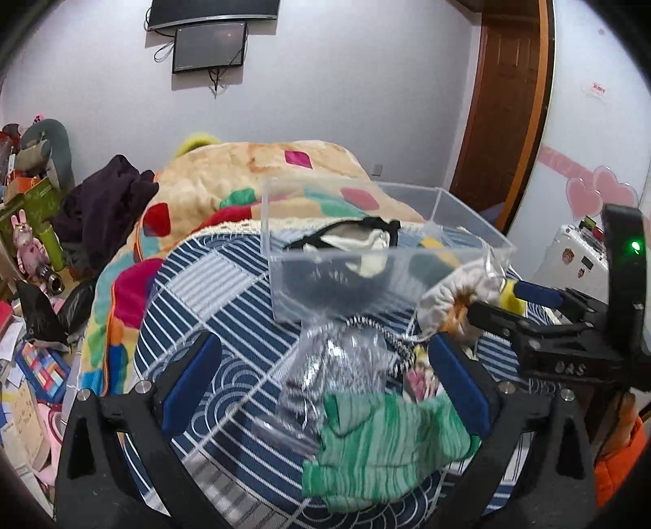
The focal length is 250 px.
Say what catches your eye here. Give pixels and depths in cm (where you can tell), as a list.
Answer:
- navy-and-white patterned cover (212,293): 21.7 cm
- clear plastic bin (366,281)

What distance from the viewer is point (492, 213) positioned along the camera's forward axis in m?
1.482

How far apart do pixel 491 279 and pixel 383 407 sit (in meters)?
0.120

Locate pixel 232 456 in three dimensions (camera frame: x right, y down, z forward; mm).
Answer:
(-57, 119, 112)

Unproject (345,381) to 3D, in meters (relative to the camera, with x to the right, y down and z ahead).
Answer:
(0.012, 0.074, 0.143)

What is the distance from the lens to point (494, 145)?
1.543 metres

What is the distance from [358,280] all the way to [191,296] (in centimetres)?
15.3

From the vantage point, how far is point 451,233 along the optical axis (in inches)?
12.48

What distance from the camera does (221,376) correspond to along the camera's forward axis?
15.6 centimetres

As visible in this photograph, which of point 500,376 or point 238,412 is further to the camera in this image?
point 500,376

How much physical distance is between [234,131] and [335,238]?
1359mm

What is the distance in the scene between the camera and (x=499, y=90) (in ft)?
4.216

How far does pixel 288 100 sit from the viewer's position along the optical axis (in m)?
1.268

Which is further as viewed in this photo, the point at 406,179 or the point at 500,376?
the point at 406,179

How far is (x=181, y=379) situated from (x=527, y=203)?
1486 millimetres

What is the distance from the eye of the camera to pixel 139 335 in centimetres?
17.9

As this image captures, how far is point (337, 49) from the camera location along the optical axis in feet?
3.708

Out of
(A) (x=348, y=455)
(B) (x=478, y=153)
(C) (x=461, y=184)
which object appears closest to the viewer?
(A) (x=348, y=455)
